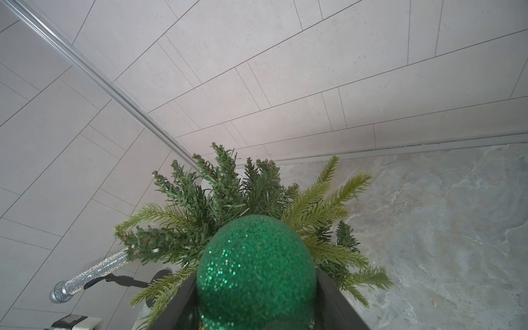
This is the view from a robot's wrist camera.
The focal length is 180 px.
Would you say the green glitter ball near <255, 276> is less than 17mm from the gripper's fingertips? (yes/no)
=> no
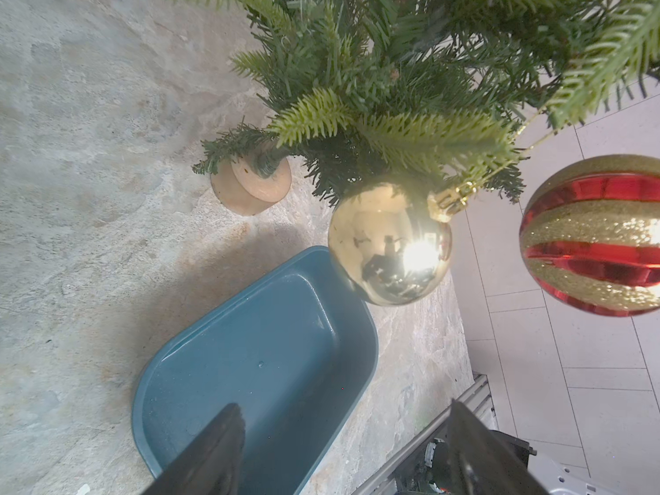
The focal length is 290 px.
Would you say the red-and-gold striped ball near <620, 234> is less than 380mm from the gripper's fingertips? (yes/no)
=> yes
